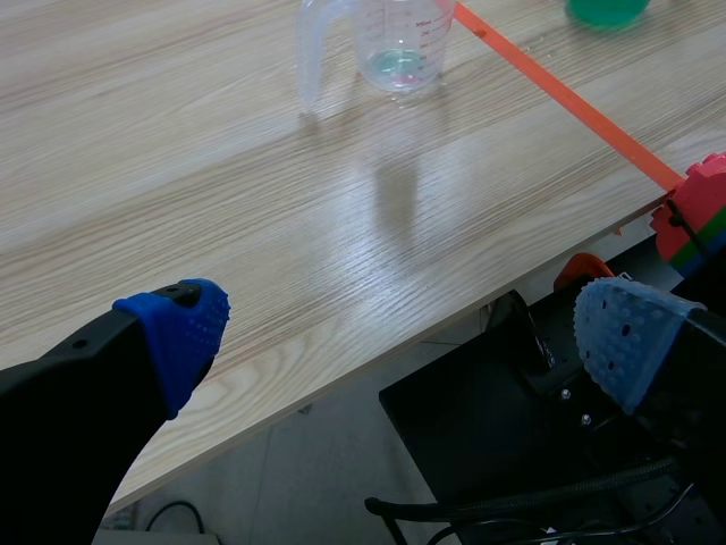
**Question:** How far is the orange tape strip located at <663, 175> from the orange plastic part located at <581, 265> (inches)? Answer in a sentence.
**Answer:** A string stretched from the orange tape strip located at <663, 175> to the orange plastic part located at <581, 265> would measure 8.4 inches.

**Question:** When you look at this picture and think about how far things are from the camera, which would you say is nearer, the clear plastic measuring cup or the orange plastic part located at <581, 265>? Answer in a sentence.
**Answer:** Comparing how far the clear plastic measuring cup and the orange plastic part located at <581, 265> are from the camera, the nearer is the clear plastic measuring cup.

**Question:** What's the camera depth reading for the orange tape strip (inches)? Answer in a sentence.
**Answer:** In camera coordinates, the orange tape strip has a depth of 12.8 inches.

